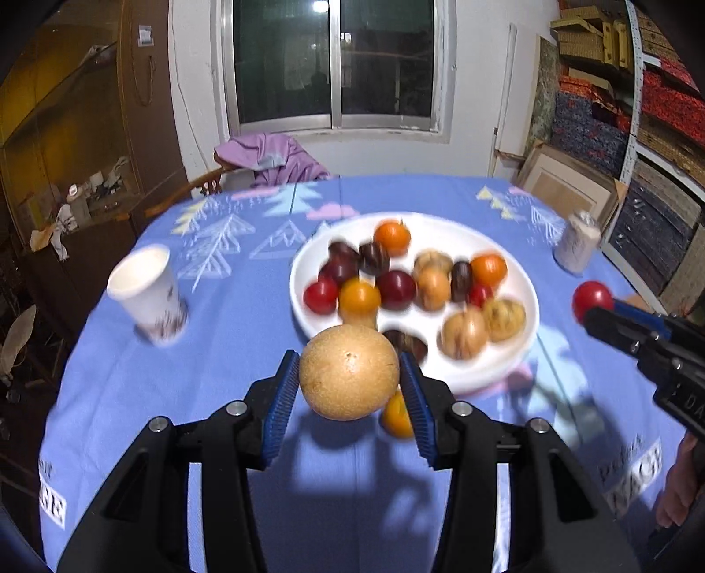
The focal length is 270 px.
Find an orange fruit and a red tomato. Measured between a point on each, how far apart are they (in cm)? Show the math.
Orange fruit: pixel (392, 233), depth ≈ 30.5 cm
Red tomato: pixel (321, 293), depth ≈ 23.4 cm
Difference across the image ≈ 10.0 cm
Depth difference = 30.5 − 23.4 = 7.1 cm
Distance = √(difference across the image² + depth difference²) = √(10.0² + 7.1²) = 12.3 cm
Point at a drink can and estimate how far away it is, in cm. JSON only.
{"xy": [578, 241], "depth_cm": 28.8}
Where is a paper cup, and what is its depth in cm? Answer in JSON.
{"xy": [148, 289], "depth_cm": 18.8}
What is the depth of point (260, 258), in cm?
34.2
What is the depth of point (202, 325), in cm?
25.7
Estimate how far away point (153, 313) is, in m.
0.205
